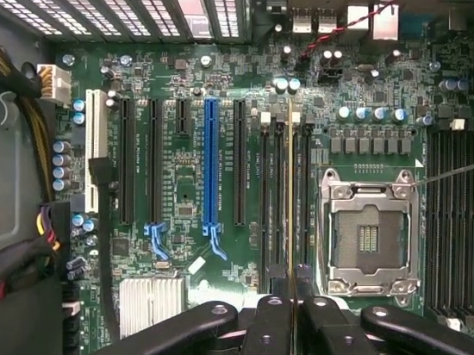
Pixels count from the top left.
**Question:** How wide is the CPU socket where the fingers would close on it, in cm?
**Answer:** 7.6 cm

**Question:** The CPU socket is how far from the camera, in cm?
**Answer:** 25.0 cm

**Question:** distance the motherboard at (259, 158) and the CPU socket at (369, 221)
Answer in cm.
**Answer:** 9.3 cm

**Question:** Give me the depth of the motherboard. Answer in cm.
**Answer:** 24.9 cm

